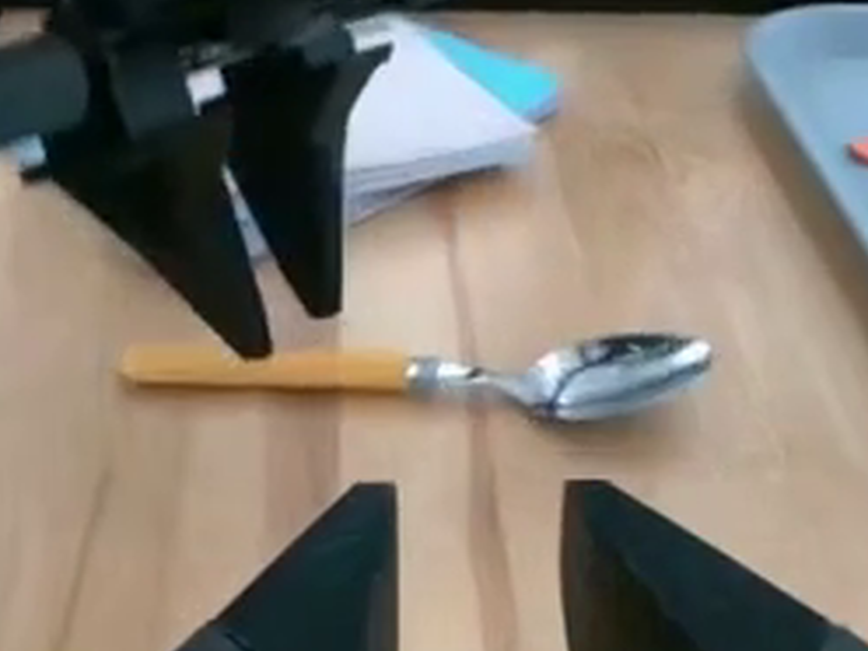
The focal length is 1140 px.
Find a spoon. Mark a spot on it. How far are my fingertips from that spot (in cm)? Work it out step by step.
Where the fingertips would meet: pixel (473, 529), depth ≈ 10.9 cm
Spoon: pixel (596, 379), depth ≈ 35.1 cm
Ahead = object depth − fingertip depth = 35.1 − 10.9 = 24.2 cm
Right of the fingertips ≈ 6.2 cm
Down from the fingertips ≈ -0.5 cm
Total distance = √(ahead² + right² + down²) = √(24.2² + 6.2² + (-0.5)²) = 25.0 cm
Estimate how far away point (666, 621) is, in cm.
7.7
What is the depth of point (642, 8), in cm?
60.0
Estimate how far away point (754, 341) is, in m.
0.387
